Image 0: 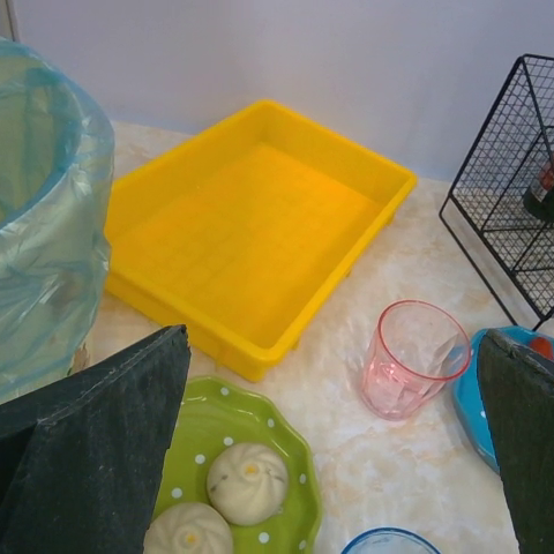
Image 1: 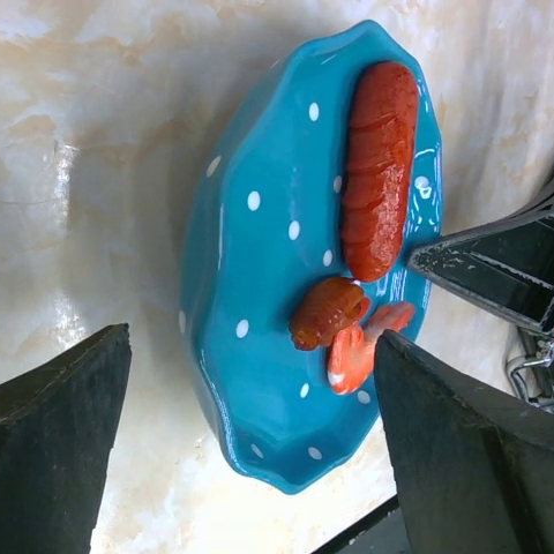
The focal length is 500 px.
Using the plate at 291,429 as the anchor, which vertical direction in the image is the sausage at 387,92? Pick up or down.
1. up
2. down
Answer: 1.
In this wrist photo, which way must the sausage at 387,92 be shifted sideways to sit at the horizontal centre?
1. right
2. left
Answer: 2.
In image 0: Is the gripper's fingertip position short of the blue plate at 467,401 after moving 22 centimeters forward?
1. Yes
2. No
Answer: 2.
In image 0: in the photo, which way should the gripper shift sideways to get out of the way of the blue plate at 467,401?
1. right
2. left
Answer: 2.
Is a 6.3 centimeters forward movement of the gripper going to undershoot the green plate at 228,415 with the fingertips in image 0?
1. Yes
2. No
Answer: 1.
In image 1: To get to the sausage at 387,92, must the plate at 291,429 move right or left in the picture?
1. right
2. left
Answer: 1.
